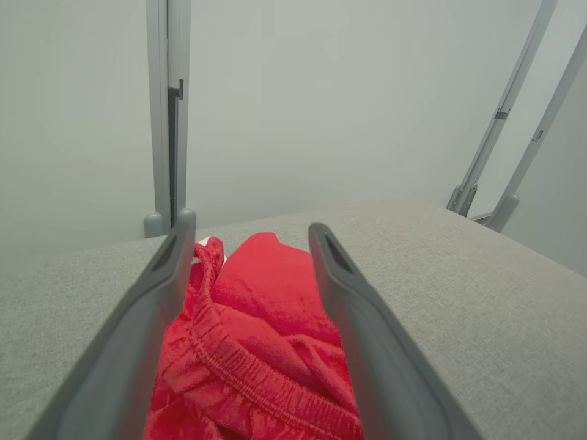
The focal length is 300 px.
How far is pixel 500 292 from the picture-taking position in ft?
1.17

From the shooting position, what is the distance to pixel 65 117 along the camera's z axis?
366 millimetres

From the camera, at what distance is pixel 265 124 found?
54.5 cm

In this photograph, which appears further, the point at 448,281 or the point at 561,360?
the point at 448,281

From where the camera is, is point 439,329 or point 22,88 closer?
point 439,329

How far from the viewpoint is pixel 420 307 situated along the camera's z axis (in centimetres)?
30.6

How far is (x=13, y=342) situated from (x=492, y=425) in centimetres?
34.1

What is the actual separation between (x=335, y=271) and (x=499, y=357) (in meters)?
0.26

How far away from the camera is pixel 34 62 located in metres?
0.32

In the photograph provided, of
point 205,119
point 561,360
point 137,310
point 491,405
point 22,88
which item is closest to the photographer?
point 137,310

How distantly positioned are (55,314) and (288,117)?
47.1 cm

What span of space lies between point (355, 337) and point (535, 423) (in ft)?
0.80

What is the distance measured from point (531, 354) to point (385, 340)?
0.975ft

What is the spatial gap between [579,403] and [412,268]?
0.561ft

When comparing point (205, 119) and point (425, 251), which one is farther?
point (205, 119)

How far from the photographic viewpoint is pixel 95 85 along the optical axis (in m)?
0.37

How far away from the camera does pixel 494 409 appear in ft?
0.73

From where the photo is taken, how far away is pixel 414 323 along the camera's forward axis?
0.28 metres

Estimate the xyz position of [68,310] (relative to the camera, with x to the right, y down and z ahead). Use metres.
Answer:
(-0.187, 0.076, 0.232)

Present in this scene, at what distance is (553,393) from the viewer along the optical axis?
246 millimetres

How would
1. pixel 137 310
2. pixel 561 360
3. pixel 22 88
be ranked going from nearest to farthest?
1. pixel 137 310
2. pixel 561 360
3. pixel 22 88

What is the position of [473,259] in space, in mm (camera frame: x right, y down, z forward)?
(234, 51, 416)

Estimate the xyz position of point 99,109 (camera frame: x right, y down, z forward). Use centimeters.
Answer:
(-26.7, -15.5, 38.4)
